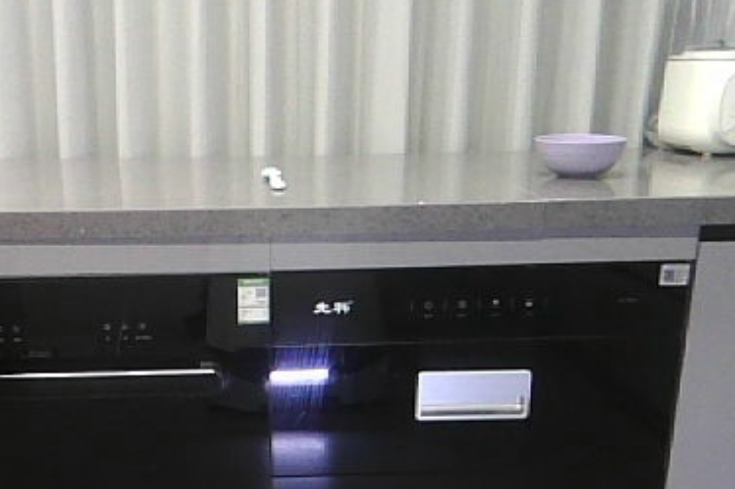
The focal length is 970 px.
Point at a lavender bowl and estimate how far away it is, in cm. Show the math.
Location: (582, 152)
Edge pixels: (541, 156), (621, 156)
Size in pixels = 621 − 541 = 80 px
Real size ≈ 11.4 cm
Depth = focal length × real size / size in pixels = 970 × 11.4 / 80 = 138.2 cm
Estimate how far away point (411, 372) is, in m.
1.375
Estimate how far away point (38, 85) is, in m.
1.880
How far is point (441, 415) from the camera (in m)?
1.398
